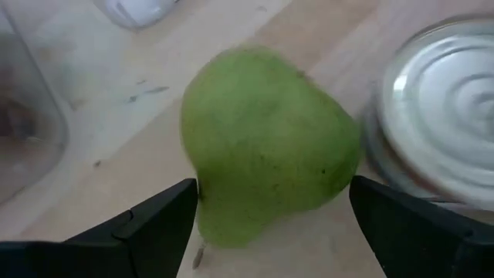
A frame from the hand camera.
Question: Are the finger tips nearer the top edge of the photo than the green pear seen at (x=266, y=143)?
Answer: No.

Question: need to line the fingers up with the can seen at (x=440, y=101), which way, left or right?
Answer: Right, I think.

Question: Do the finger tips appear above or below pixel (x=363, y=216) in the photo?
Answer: In the photo, the finger tips are above pixel (x=363, y=216).

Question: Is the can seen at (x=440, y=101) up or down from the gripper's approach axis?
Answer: For pointing at the can seen at (x=440, y=101), the required vertical shift in gripper coordinates is up.

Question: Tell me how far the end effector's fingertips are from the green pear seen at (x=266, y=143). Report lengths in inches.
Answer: The fingertips are 0.7in from the green pear seen at (x=266, y=143).

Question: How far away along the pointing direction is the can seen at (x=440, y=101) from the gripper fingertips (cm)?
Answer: 1.0cm or so.

